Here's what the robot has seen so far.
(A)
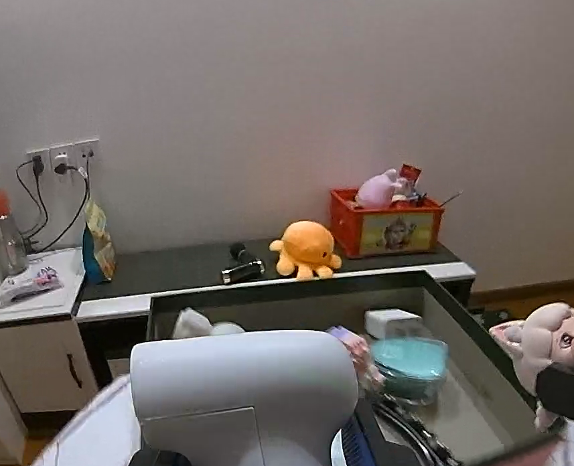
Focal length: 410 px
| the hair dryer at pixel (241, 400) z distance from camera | 0.3 feet |
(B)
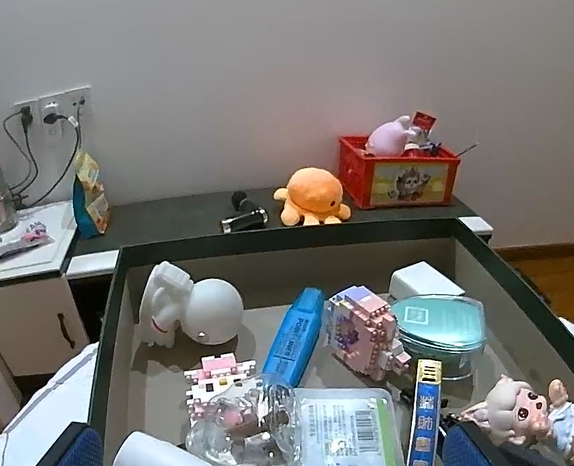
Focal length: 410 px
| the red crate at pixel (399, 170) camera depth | 3.8 feet |
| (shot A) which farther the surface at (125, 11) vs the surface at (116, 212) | the surface at (116, 212) |
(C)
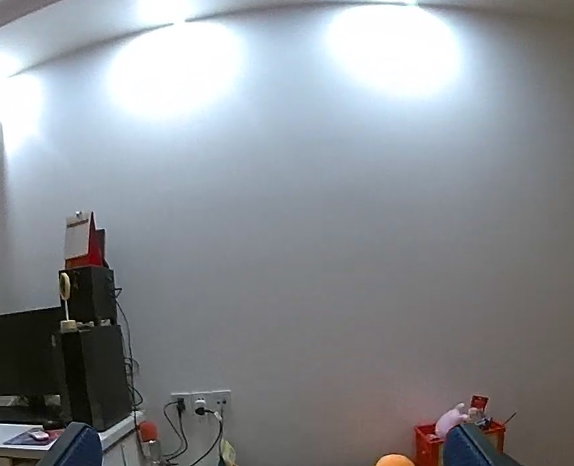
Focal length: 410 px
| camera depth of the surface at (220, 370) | 5.1 feet |
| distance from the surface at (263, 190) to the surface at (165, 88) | 2.4 feet |
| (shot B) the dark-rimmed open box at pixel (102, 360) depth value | 0.6 feet |
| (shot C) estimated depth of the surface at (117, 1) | 5.5 feet |
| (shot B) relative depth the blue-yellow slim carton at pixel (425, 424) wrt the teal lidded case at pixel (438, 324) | -0.2 feet |
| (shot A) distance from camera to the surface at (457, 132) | 4.7 feet |
